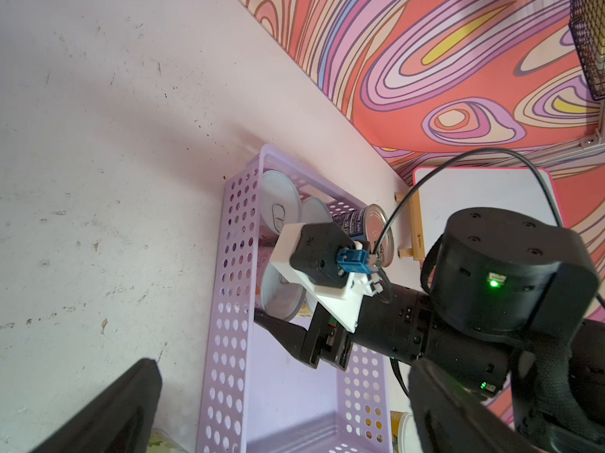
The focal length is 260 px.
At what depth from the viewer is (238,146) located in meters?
0.357

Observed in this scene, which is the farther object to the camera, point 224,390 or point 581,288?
point 224,390

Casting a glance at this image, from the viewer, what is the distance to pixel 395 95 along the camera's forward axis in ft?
2.054

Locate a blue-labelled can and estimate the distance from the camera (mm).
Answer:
(355, 224), 363 mm

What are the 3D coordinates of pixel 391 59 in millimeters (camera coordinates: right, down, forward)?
(178, -319, 551)

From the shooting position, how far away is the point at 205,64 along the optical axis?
339 mm

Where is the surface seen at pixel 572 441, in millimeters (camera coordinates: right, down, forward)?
(161, 121, 171)

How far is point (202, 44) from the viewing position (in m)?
0.343

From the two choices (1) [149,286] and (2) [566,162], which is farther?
(2) [566,162]

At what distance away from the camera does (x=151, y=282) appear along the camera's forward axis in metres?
0.240

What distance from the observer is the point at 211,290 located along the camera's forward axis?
0.285 metres

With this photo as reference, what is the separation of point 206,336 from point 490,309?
0.247 meters

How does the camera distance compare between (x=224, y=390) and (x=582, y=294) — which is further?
(x=224, y=390)

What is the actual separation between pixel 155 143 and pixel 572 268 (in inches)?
13.33

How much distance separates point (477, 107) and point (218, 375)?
0.756m

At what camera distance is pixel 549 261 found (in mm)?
155

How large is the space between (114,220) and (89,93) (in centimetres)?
11.5

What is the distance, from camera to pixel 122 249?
0.744ft
